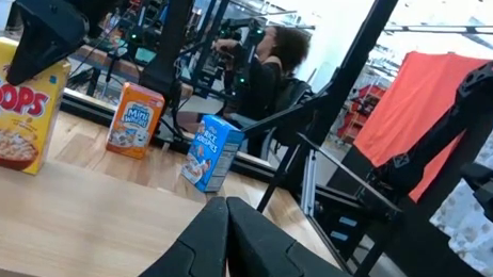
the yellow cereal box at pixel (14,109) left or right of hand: Left.
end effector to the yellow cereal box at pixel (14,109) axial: 24.3 cm.
